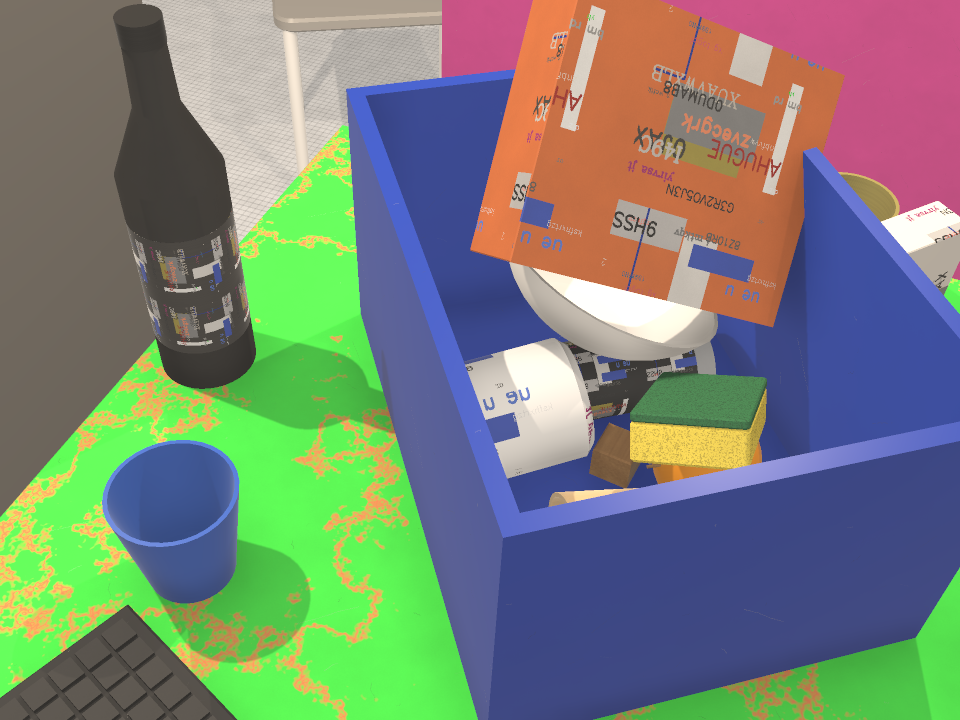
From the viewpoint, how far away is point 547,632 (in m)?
0.571

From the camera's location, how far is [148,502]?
718 mm

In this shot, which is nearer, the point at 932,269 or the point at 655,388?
the point at 655,388

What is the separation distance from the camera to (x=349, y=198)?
3.392ft

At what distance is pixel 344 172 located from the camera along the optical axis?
106.3 cm

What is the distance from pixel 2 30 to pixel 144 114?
35.2 centimetres

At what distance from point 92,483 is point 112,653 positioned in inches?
6.09

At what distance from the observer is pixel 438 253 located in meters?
0.880

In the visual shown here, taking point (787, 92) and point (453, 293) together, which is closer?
point (787, 92)

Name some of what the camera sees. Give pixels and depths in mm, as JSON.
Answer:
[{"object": "cup", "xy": [177, 509], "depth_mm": 736}, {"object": "jar", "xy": [534, 405], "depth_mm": 700}]

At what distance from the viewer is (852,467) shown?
1.760 ft

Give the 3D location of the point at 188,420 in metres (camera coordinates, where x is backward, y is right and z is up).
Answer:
(-0.829, -0.227, -0.047)

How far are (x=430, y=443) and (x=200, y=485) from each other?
6.90 inches

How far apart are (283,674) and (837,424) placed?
411mm

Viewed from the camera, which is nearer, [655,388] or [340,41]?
[655,388]

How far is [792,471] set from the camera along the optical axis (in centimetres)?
52.9

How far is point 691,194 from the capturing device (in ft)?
2.285

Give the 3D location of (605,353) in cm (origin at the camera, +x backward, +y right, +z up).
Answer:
(-74.4, 8.8, 0.5)
